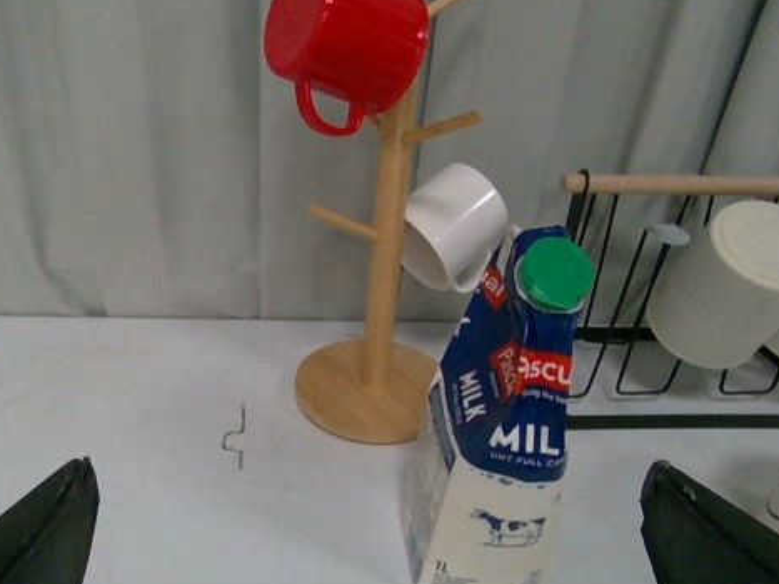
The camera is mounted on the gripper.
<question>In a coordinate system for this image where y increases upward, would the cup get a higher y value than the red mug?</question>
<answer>no</answer>
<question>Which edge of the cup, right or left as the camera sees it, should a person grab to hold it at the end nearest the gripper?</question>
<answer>left</answer>
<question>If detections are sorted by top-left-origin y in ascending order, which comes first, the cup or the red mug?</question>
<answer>the red mug</answer>
